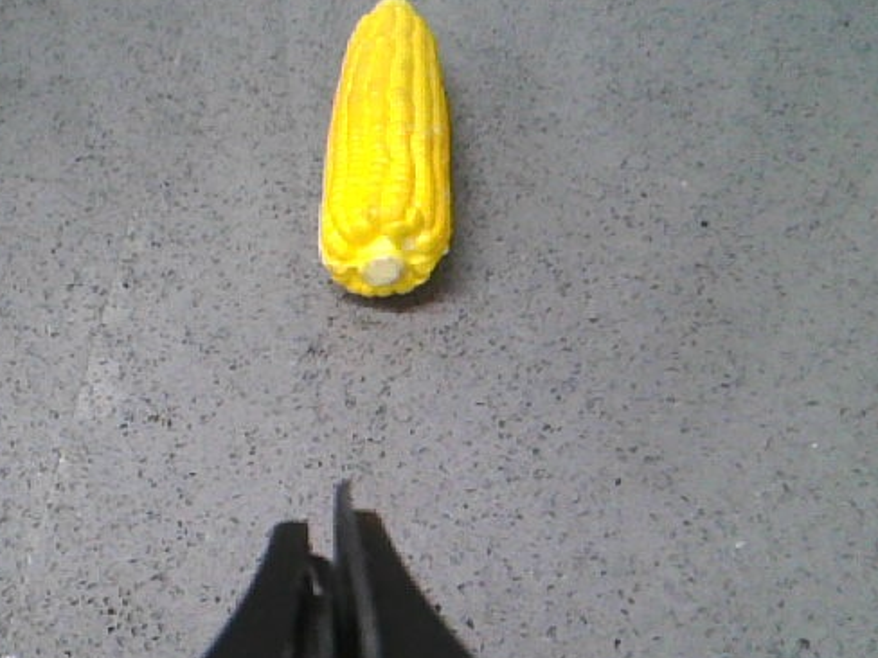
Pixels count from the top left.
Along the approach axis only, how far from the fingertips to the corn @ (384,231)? Estimated 20.8 centimeters.
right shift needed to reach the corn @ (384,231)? yes
